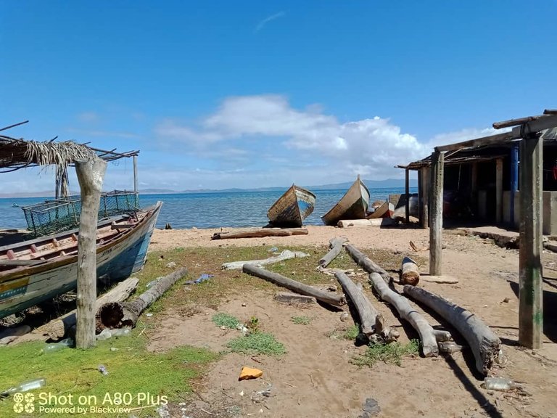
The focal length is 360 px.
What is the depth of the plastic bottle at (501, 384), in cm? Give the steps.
Edges: (483, 383), (515, 385)
Real size ≈ 32.0 cm
Size in the image = √((515 - 483)² + (385 - 383)²) = 32 px
Depth = focal length × real size / size in the image = 360 × 32.0 / 32 = 360.0 cm
